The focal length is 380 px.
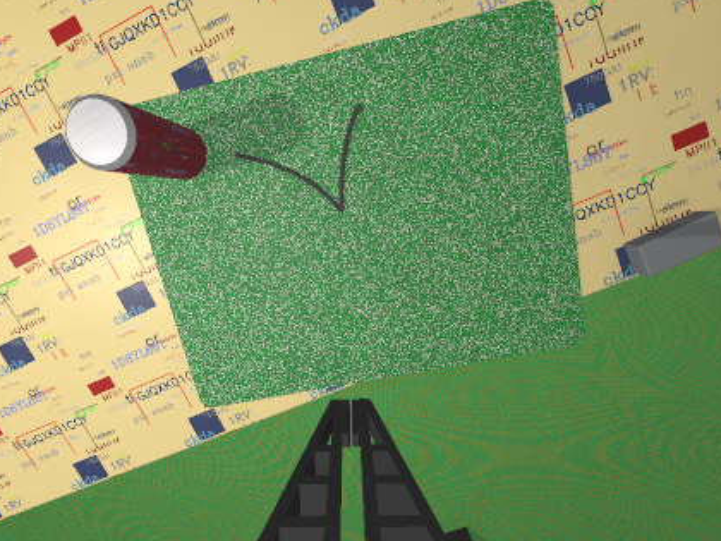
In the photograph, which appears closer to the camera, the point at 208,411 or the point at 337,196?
the point at 337,196

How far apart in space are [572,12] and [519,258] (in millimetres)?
236

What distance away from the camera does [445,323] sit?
428 millimetres

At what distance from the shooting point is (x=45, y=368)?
17.66 inches

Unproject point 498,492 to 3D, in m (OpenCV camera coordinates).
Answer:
(0.531, 0.855, 1.459)

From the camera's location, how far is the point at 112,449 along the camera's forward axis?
0.47 meters

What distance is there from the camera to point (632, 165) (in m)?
0.40

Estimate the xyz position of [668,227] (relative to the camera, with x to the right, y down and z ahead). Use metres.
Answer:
(0.310, -0.043, 0.396)

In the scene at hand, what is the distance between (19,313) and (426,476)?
142.4 centimetres

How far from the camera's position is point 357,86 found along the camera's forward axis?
384mm

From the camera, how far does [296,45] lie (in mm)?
380

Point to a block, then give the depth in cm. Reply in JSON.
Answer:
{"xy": [675, 243], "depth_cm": 38.6}

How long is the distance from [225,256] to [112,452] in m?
0.31

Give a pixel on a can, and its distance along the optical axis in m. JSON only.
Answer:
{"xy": [133, 139], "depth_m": 0.269}

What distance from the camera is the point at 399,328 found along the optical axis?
1.411ft

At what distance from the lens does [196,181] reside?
0.40 metres

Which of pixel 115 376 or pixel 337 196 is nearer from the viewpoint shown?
pixel 337 196

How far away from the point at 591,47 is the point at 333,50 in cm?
24.8
